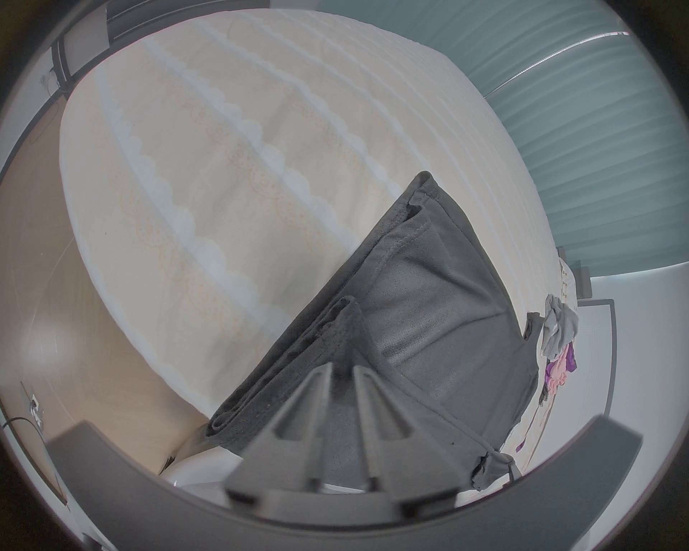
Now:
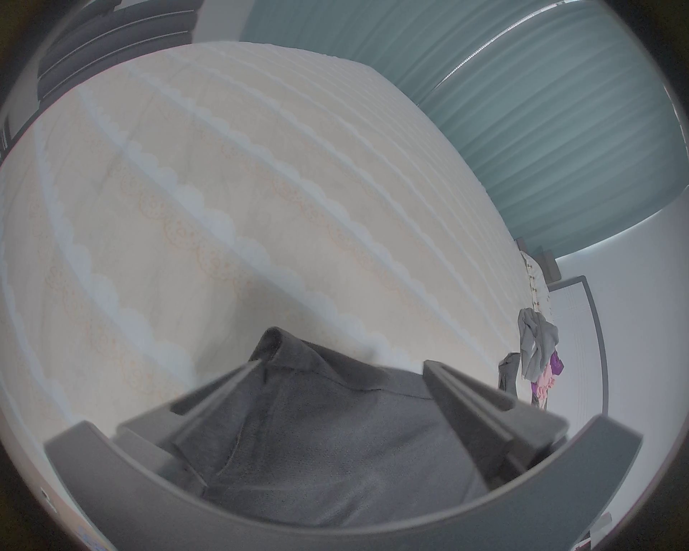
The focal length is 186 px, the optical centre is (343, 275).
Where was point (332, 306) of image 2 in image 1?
[443, 185]
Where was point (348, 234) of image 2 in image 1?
[448, 158]
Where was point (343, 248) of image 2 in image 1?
[446, 163]
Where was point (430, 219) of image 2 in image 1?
[490, 176]
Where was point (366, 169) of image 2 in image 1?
[454, 131]
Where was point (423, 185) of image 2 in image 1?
[487, 156]
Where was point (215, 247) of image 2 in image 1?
[394, 133]
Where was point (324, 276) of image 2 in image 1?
[439, 170]
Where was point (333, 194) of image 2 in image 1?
[440, 136]
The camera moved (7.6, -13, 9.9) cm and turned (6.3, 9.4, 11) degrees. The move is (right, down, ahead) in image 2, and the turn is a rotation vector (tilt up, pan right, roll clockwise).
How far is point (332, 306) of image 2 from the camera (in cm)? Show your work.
Same point in image 1: (443, 185)
Lens distortion: too large to triangulate
Depth: about 13.3 cm
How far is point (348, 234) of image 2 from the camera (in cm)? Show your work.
Same point in image 1: (448, 158)
Lens distortion: too large to triangulate
Depth: about 16.1 cm
